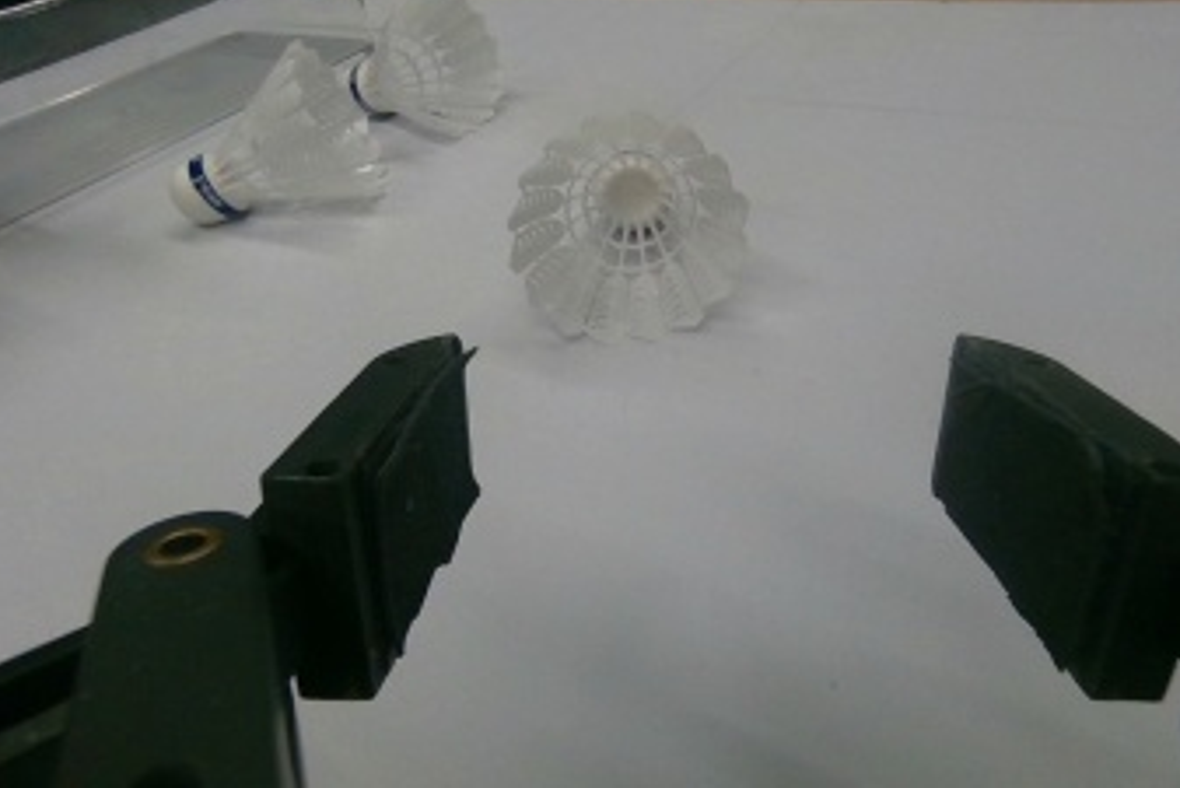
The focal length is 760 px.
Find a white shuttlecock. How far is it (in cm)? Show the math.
Location: (632, 211)
Edge pixels: (509, 225), (744, 225)
Size in pixels = 744 - 509 = 235 px
True size ~ 6.3 cm
Distance from the camera = focal length * true size / size in pixels = 760 * 6.3 / 235 = 20.4 cm
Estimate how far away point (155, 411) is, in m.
0.217
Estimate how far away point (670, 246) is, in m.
0.215
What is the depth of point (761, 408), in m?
0.190
